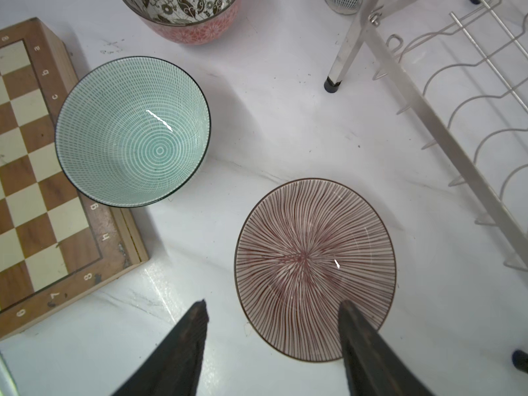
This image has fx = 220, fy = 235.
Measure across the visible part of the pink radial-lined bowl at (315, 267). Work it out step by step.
Actual span ≈ 11.7 cm
Edges: (246, 317), (381, 219)
Span in pixels = √((381 − 246)² + (317 − 219)²) = 167 px
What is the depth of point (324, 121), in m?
0.240
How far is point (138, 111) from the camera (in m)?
0.209
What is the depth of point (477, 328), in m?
0.212
